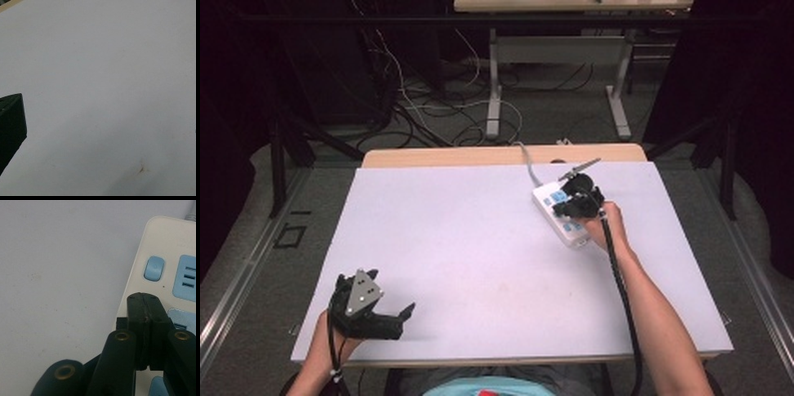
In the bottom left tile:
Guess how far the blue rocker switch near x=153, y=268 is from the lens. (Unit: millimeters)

About 123 mm

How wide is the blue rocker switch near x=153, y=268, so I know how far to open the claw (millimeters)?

About 11 mm

